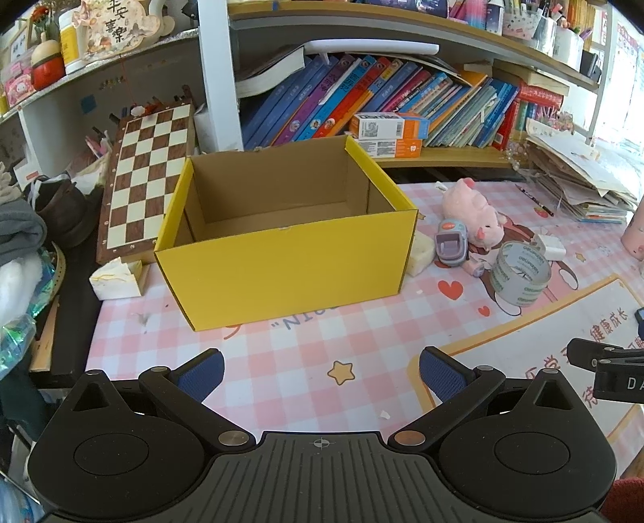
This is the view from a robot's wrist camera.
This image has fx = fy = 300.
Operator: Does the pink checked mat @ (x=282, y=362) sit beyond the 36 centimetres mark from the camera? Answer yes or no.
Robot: no
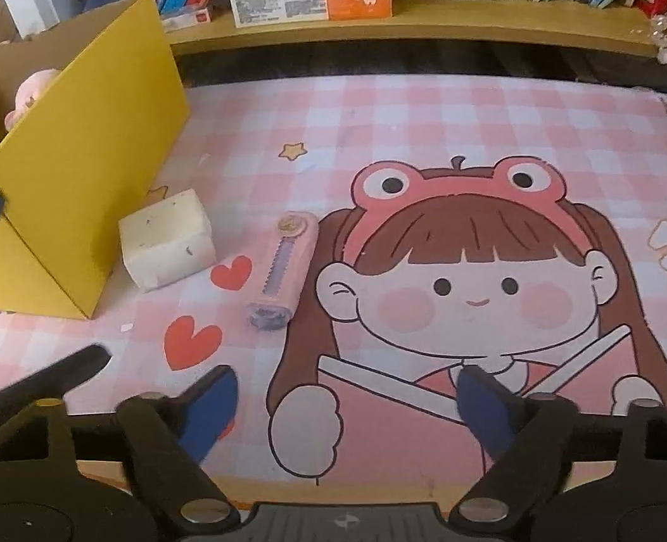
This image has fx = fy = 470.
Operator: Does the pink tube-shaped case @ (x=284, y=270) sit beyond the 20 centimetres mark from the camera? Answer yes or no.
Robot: yes
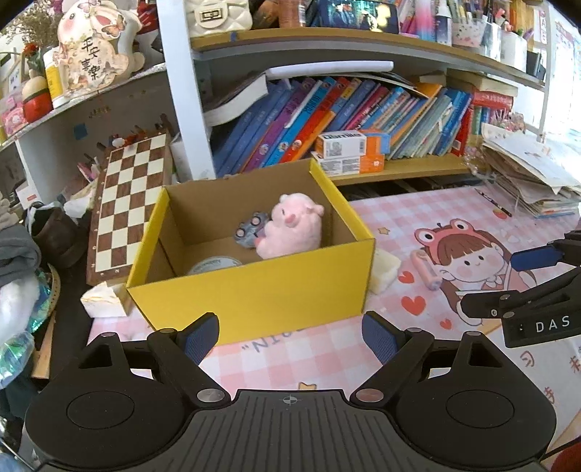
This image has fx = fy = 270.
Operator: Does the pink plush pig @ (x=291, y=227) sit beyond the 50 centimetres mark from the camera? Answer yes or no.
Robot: no
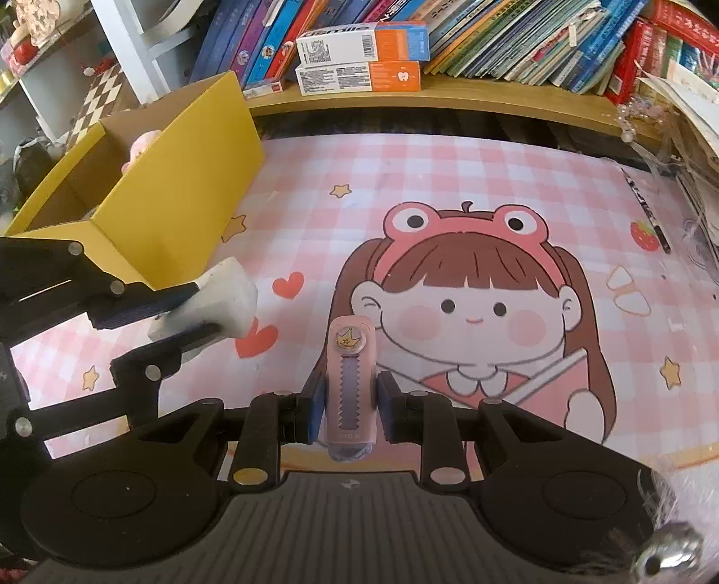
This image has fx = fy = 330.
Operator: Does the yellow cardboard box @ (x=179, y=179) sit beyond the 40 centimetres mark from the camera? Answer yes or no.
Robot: no
